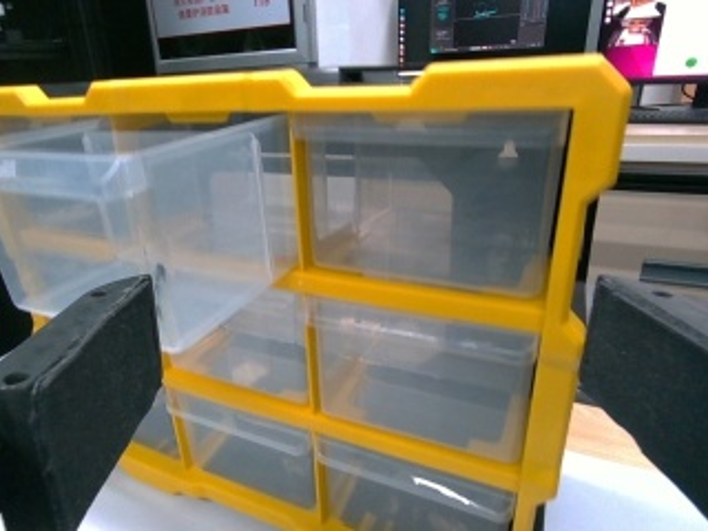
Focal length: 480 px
deeper of point column 554, row 184 and point column 217, row 410 = point column 217, row 410
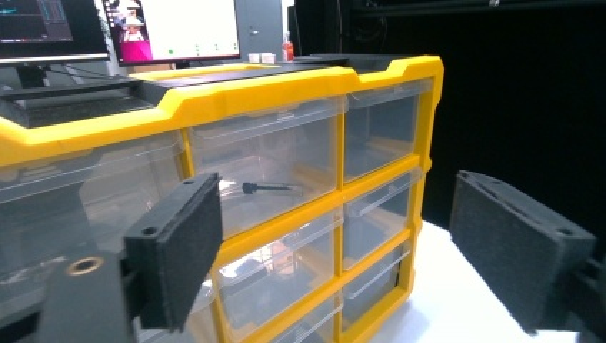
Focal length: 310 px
deeper of point column 240, row 113 and point column 452, row 107 = point column 452, row 107
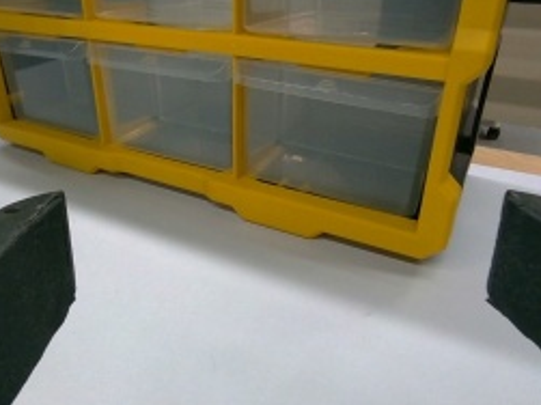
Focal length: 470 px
deeper of point column 522, row 121 and point column 182, row 266 = point column 522, row 121
